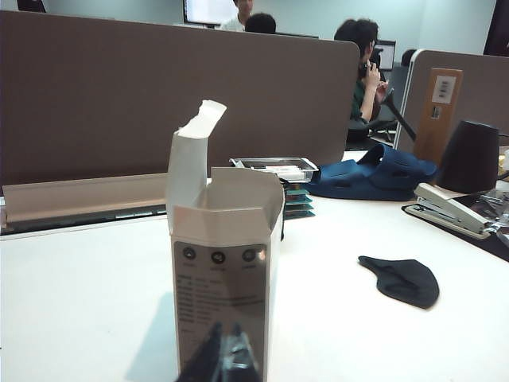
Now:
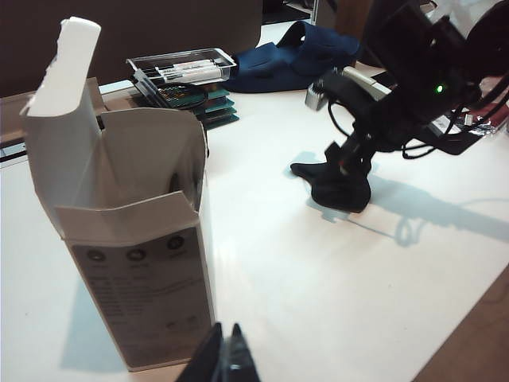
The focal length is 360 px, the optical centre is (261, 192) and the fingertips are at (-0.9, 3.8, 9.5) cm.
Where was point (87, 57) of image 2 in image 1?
[216, 118]
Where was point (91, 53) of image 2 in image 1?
[219, 117]
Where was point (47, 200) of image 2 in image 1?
[170, 199]
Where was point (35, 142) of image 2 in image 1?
[175, 157]
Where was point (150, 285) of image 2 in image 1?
[222, 292]
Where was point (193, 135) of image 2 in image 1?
[275, 196]
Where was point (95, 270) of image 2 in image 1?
[184, 268]
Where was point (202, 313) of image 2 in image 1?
[257, 341]
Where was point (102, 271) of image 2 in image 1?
[189, 270]
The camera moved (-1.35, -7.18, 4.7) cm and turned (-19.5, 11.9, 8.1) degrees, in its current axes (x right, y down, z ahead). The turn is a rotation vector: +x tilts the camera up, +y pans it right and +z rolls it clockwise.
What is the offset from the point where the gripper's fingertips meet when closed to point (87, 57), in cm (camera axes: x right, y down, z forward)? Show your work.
Match in image 1: (216, 118)
Lens distortion: small
Without the rotation = (216, 118) rotated by (19.5, -11.9, -8.1) degrees = (101, -19)
Parallax in y = -19 − 57 = -76 px
Pixels from centre = -19 − 192 = -211 px
Depth = (focal length × move down − pixels from centre × move ahead) / parallax = (360 × (-7.18) − (-211) × 4.7) / (-76) = (-2584.8 − (-991.7)) / (-76) = -1593.1 / (-76) = 21.0 cm
Right of the camera ≈ -10.0 cm
Down from the camera ≈ -7.7 cm
From the fingertips = (right, down, depth) − fingertips = (-10.0, -7.7, 21.0) − (-0.9, 3.8, 9.5) = (-9.1, -11.5, 11.5) cm
Would the fingertips close on that exact spot? no
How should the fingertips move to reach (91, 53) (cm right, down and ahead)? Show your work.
Match in image 1: (219, 117)
Lens distortion: small
Without the rotation = (219, 117) rotated by (19.5, -11.9, -8.1) degrees = (105, -21)
Parallax in y = -21 − 53 = -74 px
Pixels from centre = -21 − 192 = -213 px
Depth = (focal length × move down − pixels from centre × move ahead) / parallax = (360 × (-7.18) − (-213) × 4.7) / (-74) = (-2584.8 − (-1001.1)) / (-74) = -1583.7 / (-74) = 21.4 cm
Right of the camera = (x − centre x) × depth / focal length = (91 − 261) × 21.4 / 360 = -10.1 cm
Down from the camera = (y − centre y) × depth / focal length = (53 − 192) × 21.4 / 360 = -8.3 cm
From the fingertips = (right, down, depth) − fingertips = (-10.1, -8.3, 21.4) − (-0.9, 3.8, 9.5) = (-9.2, -12.1, 11.9) cm
Would the fingertips close on that exact spot? no
